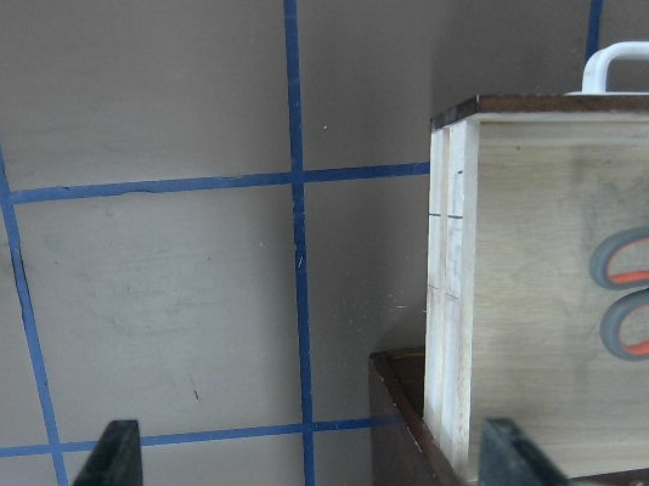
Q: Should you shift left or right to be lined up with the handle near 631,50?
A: Should be right.
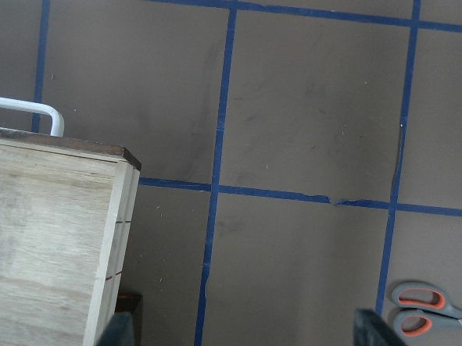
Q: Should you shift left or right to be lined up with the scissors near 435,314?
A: Should be right.
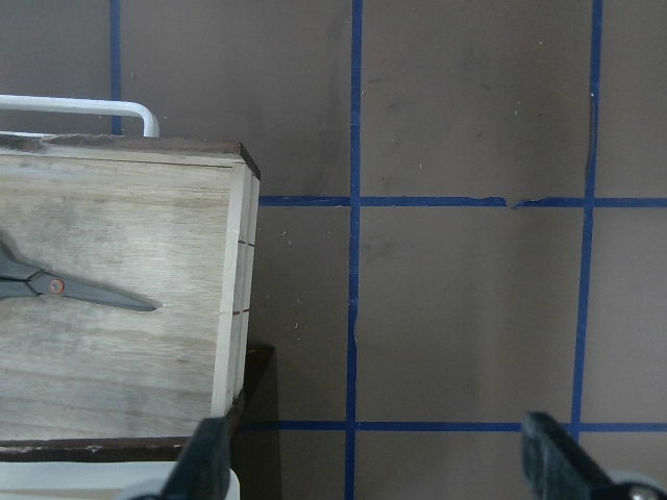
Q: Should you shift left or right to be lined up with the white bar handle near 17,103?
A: Should be left.
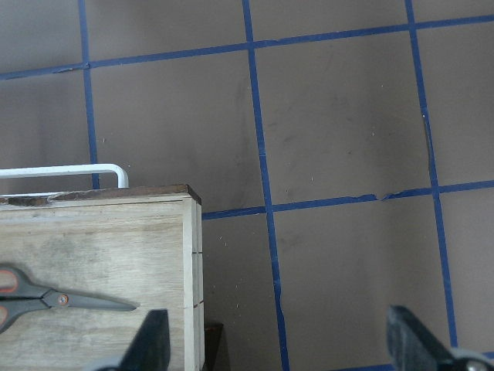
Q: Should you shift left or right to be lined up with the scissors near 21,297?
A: Should be left.
